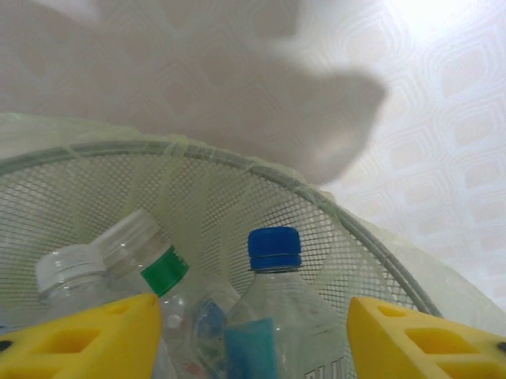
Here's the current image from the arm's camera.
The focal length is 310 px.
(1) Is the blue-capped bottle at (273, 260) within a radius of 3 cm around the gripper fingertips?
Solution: no
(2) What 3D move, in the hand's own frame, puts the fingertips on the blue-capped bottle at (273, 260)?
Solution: 1.0 cm right; 3.3 cm down; 6.8 cm forward
